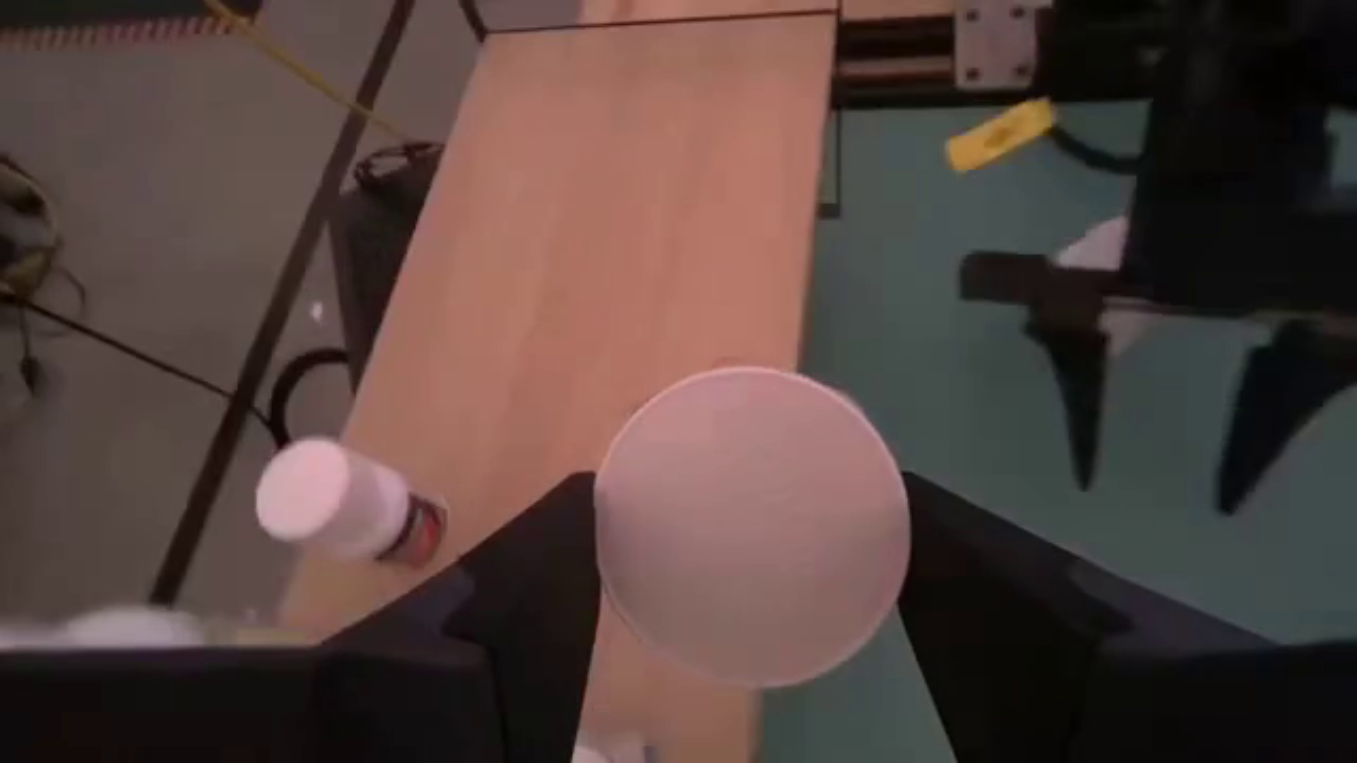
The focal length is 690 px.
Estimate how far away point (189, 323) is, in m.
1.699
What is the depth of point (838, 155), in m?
0.491
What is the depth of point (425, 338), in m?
0.318
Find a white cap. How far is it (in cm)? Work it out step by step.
Location: (331, 499)
Endpoints: (263, 476), (404, 523)
Size in the image = √((404 - 263)² + (523 - 476)²) = 149 px
Actual size ≈ 4.7 cm
Distance from the camera = focal length · actual size / size in the image = 690 · 4.7 / 149 = 21.8 cm
